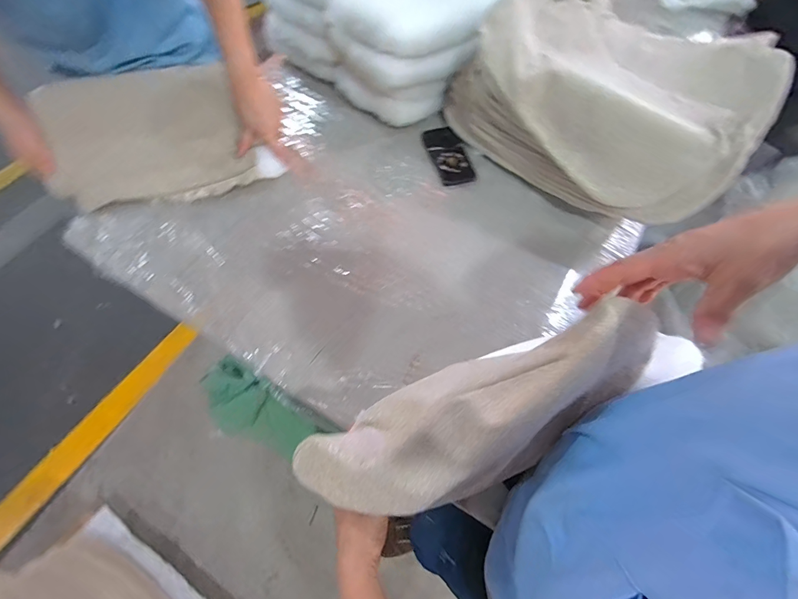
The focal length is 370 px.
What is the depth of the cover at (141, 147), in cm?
73.6
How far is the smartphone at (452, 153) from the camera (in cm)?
84.8
